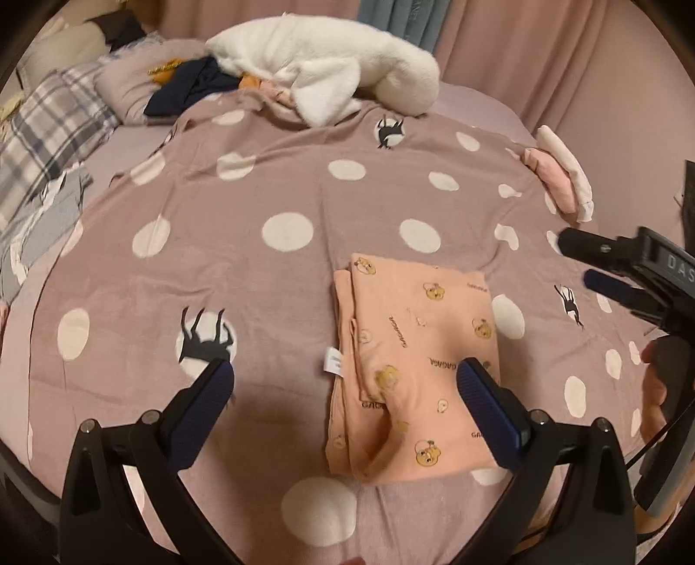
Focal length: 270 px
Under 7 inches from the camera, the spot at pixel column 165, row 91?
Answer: nope
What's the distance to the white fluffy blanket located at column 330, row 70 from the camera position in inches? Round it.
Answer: 15 inches
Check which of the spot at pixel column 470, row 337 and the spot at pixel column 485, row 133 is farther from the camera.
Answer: the spot at pixel column 485, row 133
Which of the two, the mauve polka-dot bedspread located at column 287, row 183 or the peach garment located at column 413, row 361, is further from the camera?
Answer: the mauve polka-dot bedspread
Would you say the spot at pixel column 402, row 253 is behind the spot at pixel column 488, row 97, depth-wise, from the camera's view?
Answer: nope
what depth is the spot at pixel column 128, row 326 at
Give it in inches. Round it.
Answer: 8 inches
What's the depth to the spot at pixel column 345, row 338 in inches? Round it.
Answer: 9 inches
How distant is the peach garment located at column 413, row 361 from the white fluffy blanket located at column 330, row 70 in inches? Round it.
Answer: 20 inches
